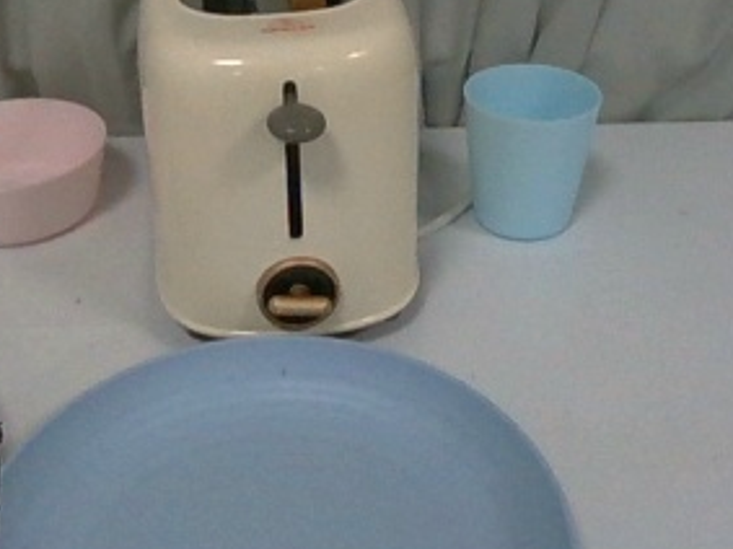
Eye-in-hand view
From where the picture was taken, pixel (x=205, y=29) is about 0.45 meters away.
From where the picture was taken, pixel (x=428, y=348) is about 0.54 meters away.
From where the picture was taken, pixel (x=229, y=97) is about 0.44 meters away.
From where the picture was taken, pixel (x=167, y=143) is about 0.47 meters away.
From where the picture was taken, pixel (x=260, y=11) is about 0.49 meters away.
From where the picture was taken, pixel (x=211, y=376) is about 0.48 meters away.
